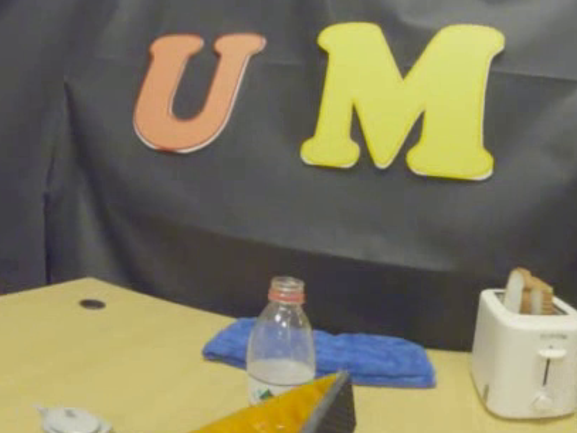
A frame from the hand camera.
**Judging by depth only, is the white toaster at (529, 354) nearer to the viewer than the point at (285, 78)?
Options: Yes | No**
Yes

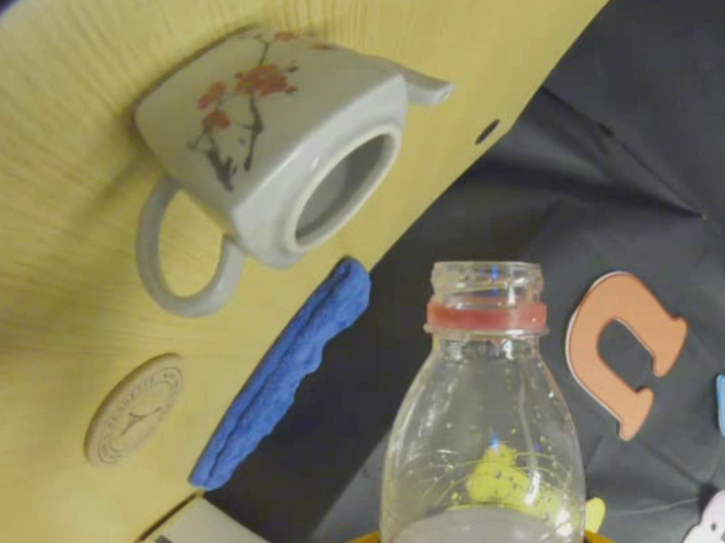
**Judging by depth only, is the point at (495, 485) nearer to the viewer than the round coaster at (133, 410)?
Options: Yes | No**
Yes

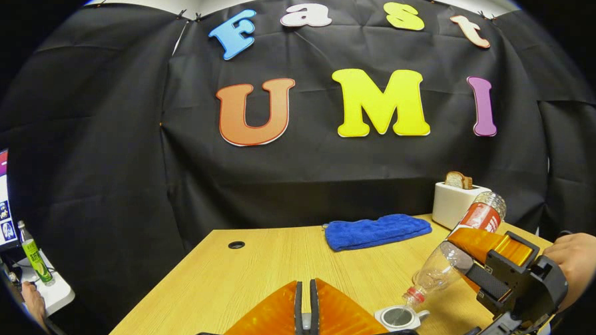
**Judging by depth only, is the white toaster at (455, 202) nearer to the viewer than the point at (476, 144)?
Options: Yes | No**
Yes

